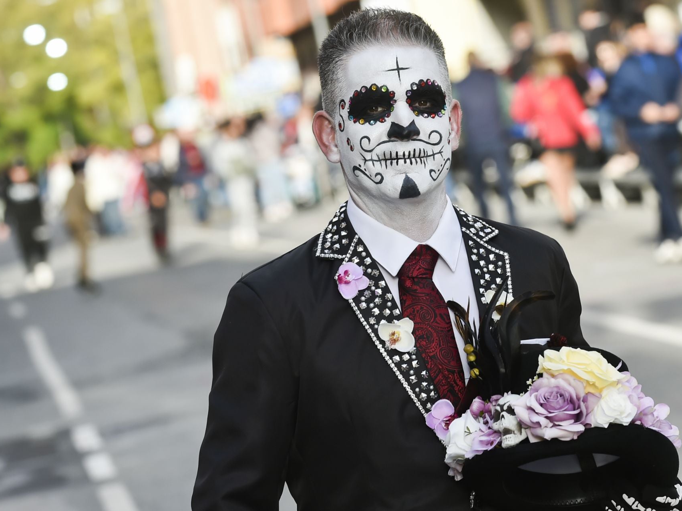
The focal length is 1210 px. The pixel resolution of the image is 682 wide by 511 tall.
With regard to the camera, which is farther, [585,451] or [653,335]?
[653,335]

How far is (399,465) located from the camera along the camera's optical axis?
2.40 metres

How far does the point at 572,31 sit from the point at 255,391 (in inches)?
888

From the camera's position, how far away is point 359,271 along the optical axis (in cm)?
256

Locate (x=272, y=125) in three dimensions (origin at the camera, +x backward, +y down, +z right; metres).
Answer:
(-23.88, -2.58, -1.35)

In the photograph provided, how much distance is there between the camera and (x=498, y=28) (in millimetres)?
27847

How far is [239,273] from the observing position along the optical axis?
1595 cm

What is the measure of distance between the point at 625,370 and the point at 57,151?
230 feet

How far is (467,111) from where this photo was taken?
1485 centimetres

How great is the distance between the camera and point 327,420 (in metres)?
2.44

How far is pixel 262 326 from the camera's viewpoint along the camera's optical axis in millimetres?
2446

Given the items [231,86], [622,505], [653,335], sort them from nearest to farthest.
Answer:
[622,505], [653,335], [231,86]

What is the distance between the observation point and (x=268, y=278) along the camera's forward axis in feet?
8.28

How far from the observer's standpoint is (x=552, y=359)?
2339 mm

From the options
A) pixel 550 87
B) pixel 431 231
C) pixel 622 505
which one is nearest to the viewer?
pixel 622 505

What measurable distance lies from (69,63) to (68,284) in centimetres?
4695

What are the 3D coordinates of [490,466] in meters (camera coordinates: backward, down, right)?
(-2.28, 0.40, 0.28)

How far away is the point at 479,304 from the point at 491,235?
0.19m

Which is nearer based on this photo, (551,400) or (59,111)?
(551,400)

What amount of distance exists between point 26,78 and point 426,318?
59363 millimetres

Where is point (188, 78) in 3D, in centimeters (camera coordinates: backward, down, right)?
(-5719, -838, -722)

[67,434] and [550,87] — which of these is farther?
[550,87]

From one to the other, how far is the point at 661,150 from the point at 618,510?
9923 millimetres
